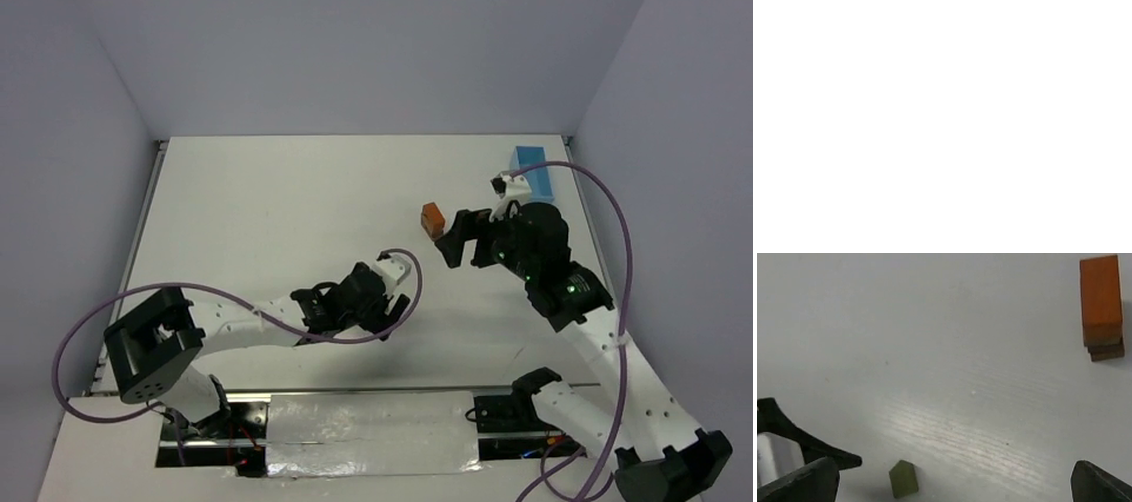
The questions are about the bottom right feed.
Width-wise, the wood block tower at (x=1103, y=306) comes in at 30 mm.
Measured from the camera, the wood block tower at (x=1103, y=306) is 318 mm away.
